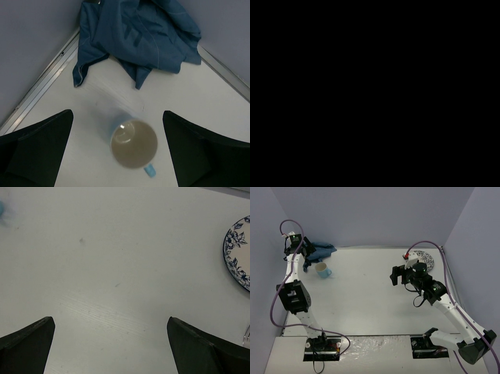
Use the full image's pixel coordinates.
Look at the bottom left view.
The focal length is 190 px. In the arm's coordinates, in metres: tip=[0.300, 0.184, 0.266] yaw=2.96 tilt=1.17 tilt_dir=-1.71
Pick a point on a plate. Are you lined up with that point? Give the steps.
Plate: pixel (248, 252)
Where the gripper would land, going straight down: (124, 342)
Gap right in the image ≈ 0.283 m
Gap up in the image ≈ 0.191 m
Image right, in the arm's axes = (cos(yaw), sin(yaw)) = (cos(2.96), sin(2.96)) = (-0.984, 0.181)
Image up, in the arm's axes = (-sin(yaw), cos(yaw)) = (-0.181, -0.984)
Move = gap right × image right + gap up × image up = 0.283 × (-0.984, 0.181) + 0.191 × (-0.181, -0.984) = (-0.313, -0.137) m
New position = tip + move = (0.300, 0.184) + (-0.313, -0.137) = (-0.013, 0.047) m
Distance to move = √((-0.313)² + (-0.137)²) = 0.342 m
Lined up (within 0.02 m)? 0.342 ≥ 0.02, so no
